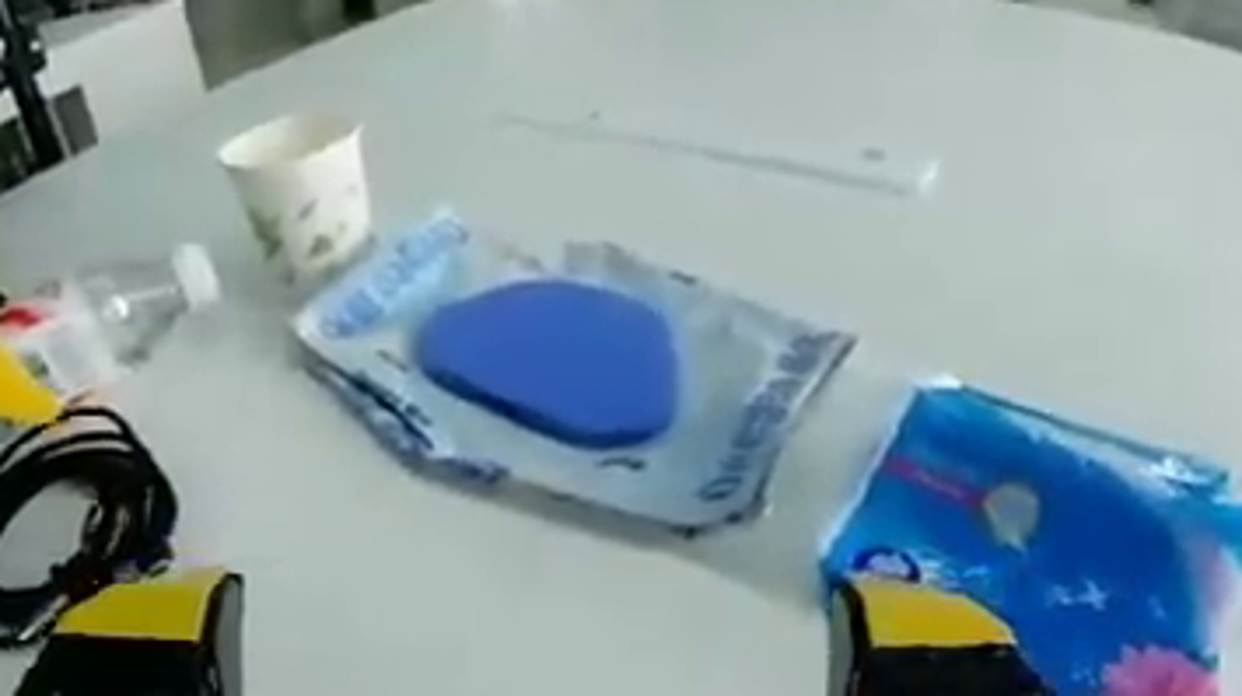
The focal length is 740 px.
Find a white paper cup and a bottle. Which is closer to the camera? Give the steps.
White paper cup: pixel (299, 204), depth ≈ 32.4 cm
Bottle: pixel (89, 327), depth ≈ 29.2 cm
Depths: 29.2 < 32.4
Closer: bottle
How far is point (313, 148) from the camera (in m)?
0.363
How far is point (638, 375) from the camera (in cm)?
26.3
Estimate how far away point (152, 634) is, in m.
0.085
